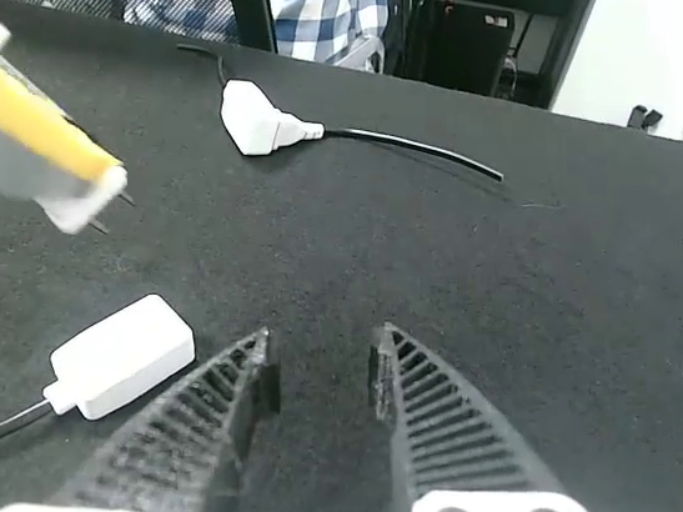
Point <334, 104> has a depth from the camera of 38.4 cm.
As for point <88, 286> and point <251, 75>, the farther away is point <251, 75>.
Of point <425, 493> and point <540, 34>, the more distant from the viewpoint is point <540, 34>.
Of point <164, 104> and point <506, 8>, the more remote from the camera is point <506, 8>.
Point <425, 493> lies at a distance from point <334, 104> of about 32.9 cm.
